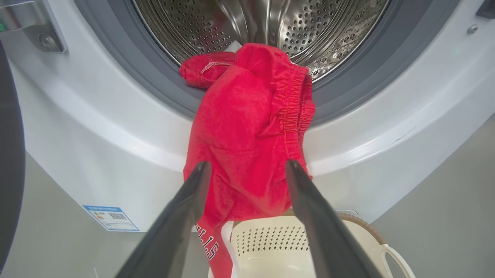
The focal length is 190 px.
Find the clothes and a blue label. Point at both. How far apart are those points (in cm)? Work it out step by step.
Clothes: at (248, 127), depth ≈ 19.8 cm
Blue label: at (110, 216), depth ≈ 38.2 cm
Gap across the image ≈ 33.8 cm
Depth gap = 38.2 − 19.8 = 18.4 cm
Distance = √(gap across the image² + depth gap²) = √(33.8² + 18.4²) = 38.5 cm
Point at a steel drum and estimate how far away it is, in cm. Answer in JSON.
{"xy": [270, 22], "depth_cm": 46.4}
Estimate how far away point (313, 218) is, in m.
0.066
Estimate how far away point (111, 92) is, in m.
0.206
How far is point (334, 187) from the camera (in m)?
0.307
